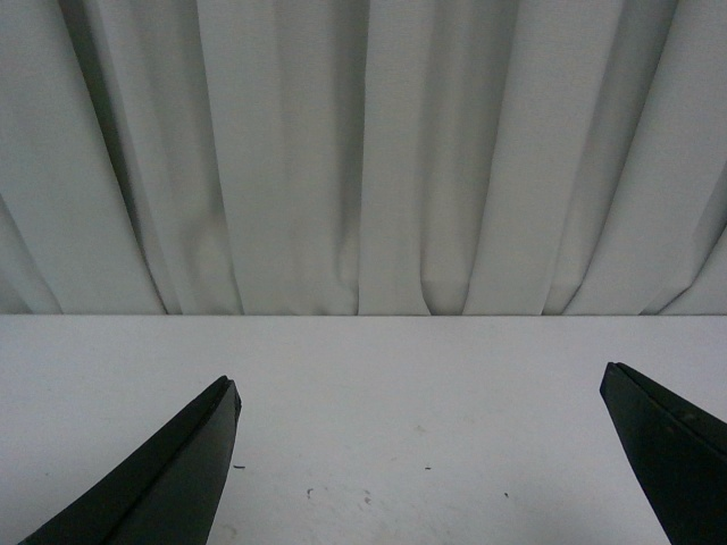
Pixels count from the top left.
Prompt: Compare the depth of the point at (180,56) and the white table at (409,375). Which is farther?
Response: white table at (409,375)

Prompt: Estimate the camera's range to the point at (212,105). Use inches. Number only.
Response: 16

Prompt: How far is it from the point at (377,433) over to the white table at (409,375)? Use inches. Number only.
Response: 3

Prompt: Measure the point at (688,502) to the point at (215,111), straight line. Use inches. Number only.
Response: 17

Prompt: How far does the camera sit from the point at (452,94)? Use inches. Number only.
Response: 16

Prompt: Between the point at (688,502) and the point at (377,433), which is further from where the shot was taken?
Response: point at (377,433)

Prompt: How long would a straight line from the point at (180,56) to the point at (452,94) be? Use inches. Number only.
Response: 10

